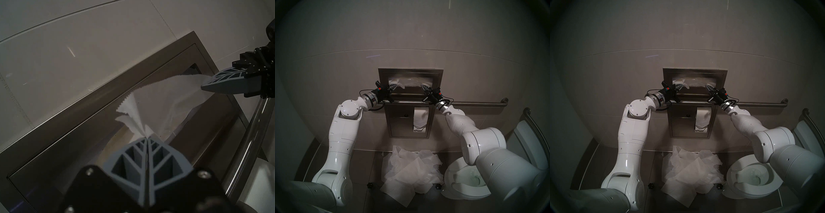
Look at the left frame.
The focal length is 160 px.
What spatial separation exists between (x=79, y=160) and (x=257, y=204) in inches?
13.27

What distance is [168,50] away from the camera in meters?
0.301

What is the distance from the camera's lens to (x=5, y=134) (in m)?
0.172

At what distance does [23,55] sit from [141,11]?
0.222 metres

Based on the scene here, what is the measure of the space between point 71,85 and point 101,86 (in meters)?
0.040

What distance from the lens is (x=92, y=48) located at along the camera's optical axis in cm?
23.8

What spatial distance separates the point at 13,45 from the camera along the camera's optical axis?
0.189 m

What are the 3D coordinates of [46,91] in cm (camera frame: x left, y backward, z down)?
(11.5, -20.1, -1.8)

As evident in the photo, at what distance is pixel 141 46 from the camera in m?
0.282

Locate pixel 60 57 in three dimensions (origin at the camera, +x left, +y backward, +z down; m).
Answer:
(0.106, -0.215, -0.065)

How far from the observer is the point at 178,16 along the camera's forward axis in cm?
34.3

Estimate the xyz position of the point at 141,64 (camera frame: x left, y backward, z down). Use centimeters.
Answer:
(-0.7, -26.7, -7.0)

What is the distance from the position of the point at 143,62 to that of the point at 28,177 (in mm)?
224

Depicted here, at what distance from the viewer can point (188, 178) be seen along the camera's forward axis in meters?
0.069

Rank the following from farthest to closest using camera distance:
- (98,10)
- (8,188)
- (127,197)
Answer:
(98,10) > (8,188) > (127,197)

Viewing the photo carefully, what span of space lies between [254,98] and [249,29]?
0.963 feet

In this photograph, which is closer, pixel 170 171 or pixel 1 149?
pixel 170 171

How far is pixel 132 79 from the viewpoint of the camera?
0.254 m

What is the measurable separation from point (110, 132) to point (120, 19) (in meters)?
0.193

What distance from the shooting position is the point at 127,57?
0.863 feet

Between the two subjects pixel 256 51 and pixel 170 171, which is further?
pixel 256 51

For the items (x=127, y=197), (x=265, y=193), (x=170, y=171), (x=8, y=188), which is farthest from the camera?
(x=265, y=193)
